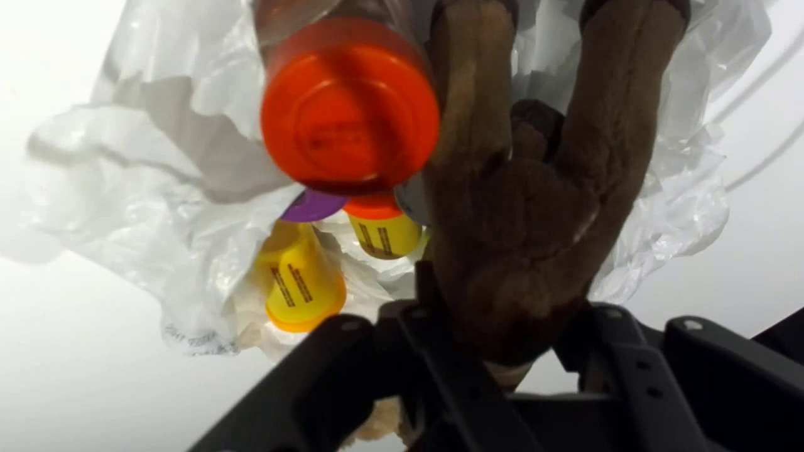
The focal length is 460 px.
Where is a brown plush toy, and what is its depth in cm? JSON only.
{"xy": [534, 174], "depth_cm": 12.3}
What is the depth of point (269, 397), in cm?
9.3
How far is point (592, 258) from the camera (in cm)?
12.1
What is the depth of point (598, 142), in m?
0.122
